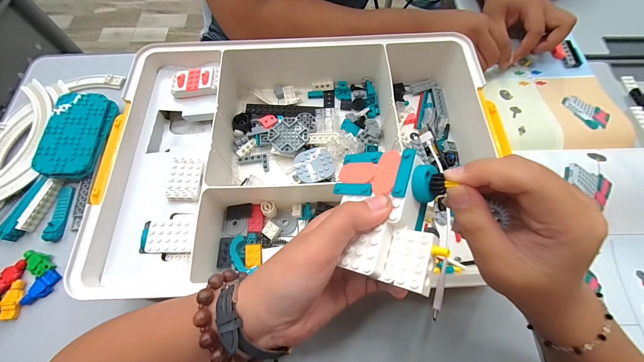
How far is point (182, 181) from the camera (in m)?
0.278
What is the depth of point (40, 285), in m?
0.298
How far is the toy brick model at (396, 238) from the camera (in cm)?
17.6
